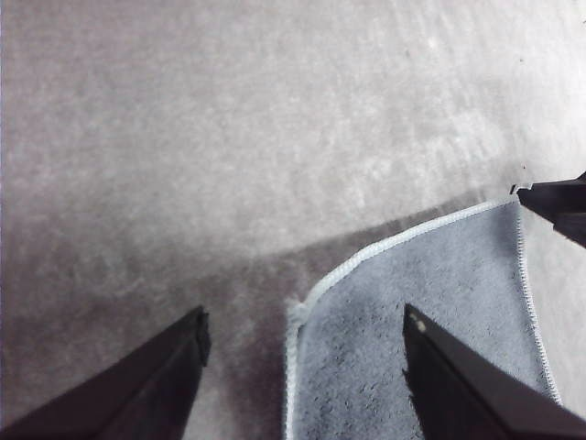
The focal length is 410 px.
The camera is separated from the point at column 385, row 260 by 8.5 inches.
The estimated depth of the point at column 403, row 157 from the camera is 9.8 inches.
Between the point at column 459, row 357 and the point at column 324, row 308, the one that lies farther from the camera is the point at column 324, row 308.
The estimated depth of the point at column 247, row 43 from the camera is 7.3 inches.
In this image, the depth of the point at column 218, row 263 is roughly 6.0 inches.
Seen from the camera, the point at column 461, row 227 lies at a depth of 10.5 inches.
